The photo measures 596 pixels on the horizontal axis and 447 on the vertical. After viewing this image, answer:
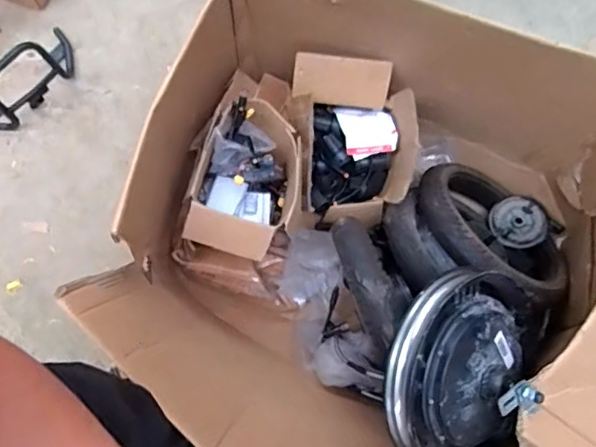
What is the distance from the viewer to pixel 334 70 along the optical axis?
3.630 ft

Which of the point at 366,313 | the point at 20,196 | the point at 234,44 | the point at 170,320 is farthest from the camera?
the point at 20,196

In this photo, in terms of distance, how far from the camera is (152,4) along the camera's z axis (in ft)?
4.809

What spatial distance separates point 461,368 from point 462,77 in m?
0.574

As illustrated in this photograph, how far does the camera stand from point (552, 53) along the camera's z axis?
888 mm

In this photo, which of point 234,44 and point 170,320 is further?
point 234,44

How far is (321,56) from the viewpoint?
1085 millimetres

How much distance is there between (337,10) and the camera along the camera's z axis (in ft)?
3.186

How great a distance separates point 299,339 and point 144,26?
917mm

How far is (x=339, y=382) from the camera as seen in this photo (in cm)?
109.1

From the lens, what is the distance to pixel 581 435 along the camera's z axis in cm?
79.3

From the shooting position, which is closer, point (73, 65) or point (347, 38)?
point (347, 38)

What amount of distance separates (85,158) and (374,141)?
727 millimetres

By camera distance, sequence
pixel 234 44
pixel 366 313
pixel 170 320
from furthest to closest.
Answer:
1. pixel 234 44
2. pixel 170 320
3. pixel 366 313

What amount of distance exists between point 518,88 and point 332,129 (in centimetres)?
37.4

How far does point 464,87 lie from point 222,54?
482 millimetres

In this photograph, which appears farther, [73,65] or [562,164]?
[73,65]

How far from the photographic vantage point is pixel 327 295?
48.51 inches

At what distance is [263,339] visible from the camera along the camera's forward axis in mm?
1225

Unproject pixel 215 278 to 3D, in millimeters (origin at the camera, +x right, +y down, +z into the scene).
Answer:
(-179, 118, 1183)

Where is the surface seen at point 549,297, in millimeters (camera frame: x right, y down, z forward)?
(477, 140, 1036)

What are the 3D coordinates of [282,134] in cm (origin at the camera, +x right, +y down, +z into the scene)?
(-3.0, -16.8, 102.4)

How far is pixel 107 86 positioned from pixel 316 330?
828 mm
